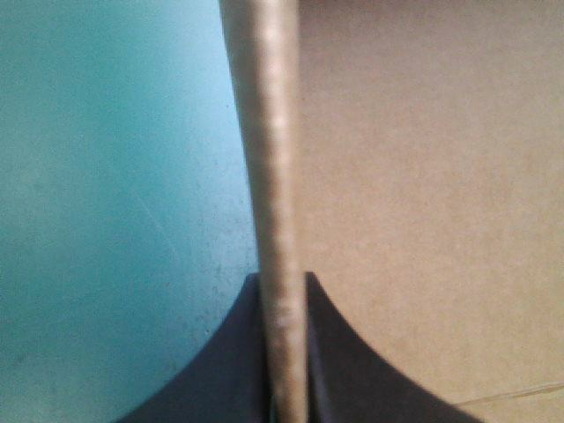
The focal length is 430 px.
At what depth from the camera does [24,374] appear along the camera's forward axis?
0.299 meters

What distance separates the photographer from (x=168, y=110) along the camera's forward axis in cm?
38.0

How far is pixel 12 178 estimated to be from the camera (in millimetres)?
350

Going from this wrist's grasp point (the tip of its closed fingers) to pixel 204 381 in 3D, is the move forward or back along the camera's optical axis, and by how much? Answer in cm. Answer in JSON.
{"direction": "back", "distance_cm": 5.1}

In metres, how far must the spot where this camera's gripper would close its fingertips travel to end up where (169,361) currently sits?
0.221

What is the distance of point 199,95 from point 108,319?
0.648 ft

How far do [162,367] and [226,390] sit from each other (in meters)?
0.267

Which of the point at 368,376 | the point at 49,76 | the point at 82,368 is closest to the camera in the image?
the point at 368,376

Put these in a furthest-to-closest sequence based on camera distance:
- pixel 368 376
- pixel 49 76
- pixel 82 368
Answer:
1. pixel 49 76
2. pixel 82 368
3. pixel 368 376

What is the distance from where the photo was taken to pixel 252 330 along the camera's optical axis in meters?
0.085

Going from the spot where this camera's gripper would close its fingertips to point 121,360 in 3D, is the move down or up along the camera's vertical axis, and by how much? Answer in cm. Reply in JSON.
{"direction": "down", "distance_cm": 8.8}

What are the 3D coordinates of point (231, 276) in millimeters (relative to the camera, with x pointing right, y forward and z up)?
(-36, 330, -66)

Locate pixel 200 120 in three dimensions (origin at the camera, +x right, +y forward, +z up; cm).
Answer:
(-6.8, 37.8, 6.0)

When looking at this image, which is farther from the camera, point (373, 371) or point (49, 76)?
point (49, 76)

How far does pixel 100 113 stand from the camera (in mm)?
375

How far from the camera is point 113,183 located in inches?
13.88

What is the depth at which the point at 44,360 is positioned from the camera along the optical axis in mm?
303

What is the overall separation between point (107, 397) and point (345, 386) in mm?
285

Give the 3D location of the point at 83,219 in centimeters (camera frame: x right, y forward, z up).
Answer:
(-15.1, 34.0, -2.3)

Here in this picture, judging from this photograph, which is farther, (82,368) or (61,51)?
(61,51)

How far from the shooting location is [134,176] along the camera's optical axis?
1.167 ft

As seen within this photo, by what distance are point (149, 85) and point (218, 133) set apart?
0.255ft

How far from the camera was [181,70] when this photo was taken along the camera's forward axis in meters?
0.395

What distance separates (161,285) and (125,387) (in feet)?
0.230

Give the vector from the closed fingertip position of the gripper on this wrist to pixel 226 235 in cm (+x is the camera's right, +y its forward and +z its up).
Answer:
(-4.3, 22.1, -0.5)

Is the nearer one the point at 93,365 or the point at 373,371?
the point at 373,371
